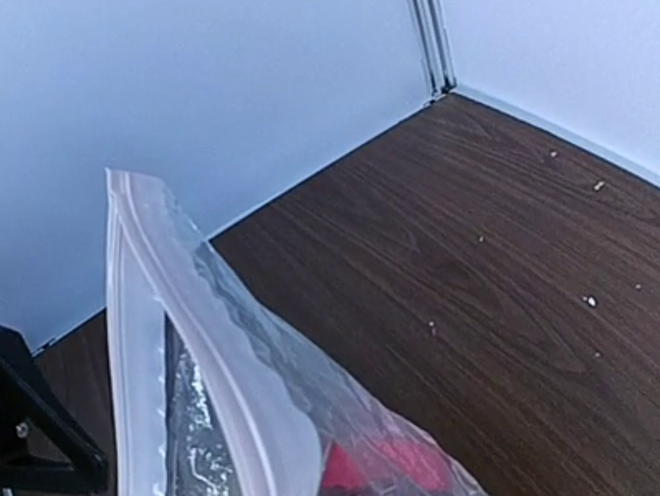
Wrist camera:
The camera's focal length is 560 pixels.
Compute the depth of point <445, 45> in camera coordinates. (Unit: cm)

Looks like 74.5 cm.

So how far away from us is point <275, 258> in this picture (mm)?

Approximately 589 mm.

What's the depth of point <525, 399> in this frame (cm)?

It's roughly 40.0 cm from the lens.

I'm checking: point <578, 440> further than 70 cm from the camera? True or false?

false

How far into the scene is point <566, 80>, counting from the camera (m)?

Point <566, 80> sits about 0.590 m away.

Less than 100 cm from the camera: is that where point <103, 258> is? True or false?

true

